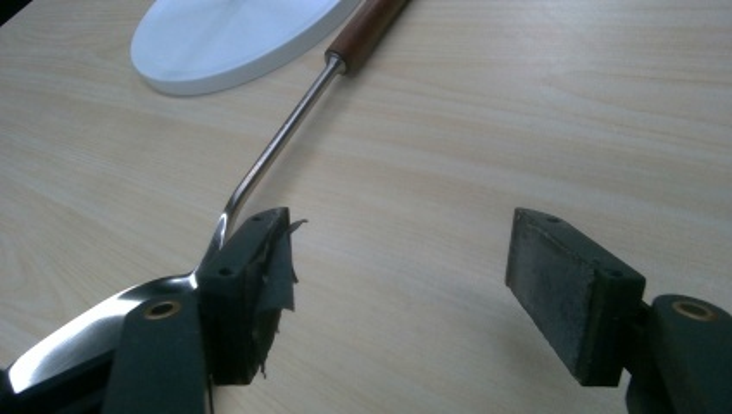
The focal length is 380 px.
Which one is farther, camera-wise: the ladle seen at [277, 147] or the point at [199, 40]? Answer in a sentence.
I'd go with the point at [199, 40].
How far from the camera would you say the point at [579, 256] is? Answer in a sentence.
It's roughly 7.2 centimeters from the lens.
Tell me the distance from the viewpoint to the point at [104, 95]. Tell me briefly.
Maybe 29.9 centimeters.
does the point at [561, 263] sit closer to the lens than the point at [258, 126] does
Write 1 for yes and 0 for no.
1
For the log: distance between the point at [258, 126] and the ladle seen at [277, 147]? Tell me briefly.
Around 3.6 centimeters, point to point.
